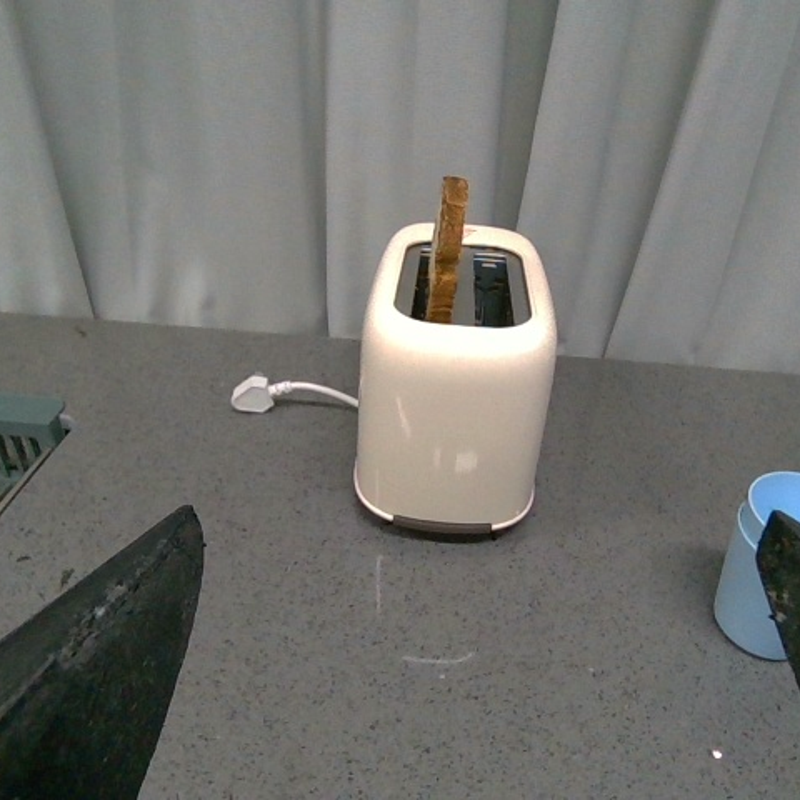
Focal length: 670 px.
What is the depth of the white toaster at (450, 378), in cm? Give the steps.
Actual span ~ 12.2 cm
Endpoints: (361, 372), (550, 385)
Apparent span = sqrt((550 - 361)**2 + (385 - 372)**2) = 189 px
Depth = focal length * actual span / apparent span = 670 * 12.2 / 189 = 43.2 cm
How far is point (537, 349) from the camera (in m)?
0.412
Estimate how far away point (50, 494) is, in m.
0.510
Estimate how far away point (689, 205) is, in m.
0.614
